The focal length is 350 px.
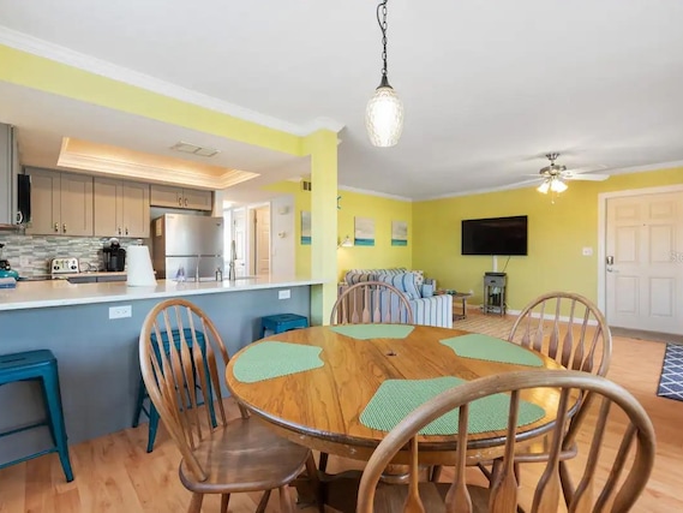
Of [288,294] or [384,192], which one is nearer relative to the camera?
[288,294]

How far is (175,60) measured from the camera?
7.05ft

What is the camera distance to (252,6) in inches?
66.9

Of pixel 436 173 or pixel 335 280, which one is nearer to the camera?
pixel 335 280

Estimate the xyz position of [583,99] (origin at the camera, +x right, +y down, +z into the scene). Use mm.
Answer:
(1906, -1235, 2698)

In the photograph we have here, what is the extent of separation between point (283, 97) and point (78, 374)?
2275mm

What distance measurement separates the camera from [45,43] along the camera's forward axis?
6.45 ft

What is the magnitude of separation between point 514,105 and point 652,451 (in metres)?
2.88

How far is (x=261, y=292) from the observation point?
287cm

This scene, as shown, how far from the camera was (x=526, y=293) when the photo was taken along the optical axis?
5.99 m

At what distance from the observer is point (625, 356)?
3.66 metres

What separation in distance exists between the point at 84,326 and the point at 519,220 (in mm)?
6114

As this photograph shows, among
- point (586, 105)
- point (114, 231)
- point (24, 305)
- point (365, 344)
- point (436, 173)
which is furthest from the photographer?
point (436, 173)

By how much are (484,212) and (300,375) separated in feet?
20.3

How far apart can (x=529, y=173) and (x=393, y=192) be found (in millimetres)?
2535

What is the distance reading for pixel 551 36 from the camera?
1.93m

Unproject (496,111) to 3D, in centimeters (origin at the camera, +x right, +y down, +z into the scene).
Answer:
(132, -124, 294)

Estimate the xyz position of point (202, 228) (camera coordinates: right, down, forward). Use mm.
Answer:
(-1885, -375, 4728)

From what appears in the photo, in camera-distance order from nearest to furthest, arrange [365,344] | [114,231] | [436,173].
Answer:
[365,344], [114,231], [436,173]

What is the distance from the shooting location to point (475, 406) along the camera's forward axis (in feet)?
2.82

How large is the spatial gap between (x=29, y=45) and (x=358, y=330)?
239 centimetres

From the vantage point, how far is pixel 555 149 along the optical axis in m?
3.99

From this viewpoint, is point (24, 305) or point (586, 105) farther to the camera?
point (586, 105)
